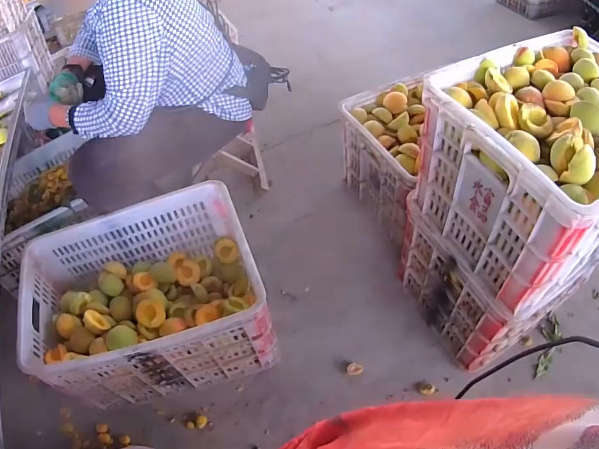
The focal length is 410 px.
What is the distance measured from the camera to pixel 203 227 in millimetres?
997

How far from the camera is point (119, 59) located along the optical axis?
74.9cm

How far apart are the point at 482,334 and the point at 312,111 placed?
1.112 metres

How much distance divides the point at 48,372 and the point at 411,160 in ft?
3.001

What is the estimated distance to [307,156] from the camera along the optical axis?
142.3 centimetres

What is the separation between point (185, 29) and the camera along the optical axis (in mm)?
829

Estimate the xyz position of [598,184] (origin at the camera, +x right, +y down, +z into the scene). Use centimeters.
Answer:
(44.2, -4.4, 48.9)

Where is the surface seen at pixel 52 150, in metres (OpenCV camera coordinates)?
(-0.813, -0.224, 1.169)

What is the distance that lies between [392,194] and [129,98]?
2.088 ft

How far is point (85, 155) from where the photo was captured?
84.8 centimetres

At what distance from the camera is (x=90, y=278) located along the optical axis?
0.979m

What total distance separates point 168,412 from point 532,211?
30.80 inches

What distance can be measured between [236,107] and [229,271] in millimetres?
416

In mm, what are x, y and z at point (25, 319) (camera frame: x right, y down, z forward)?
(-573, 221, 720)

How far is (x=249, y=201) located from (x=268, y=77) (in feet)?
1.271

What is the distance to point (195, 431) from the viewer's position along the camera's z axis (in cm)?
84.5

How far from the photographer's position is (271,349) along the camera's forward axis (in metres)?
0.918

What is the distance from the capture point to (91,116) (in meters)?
0.810
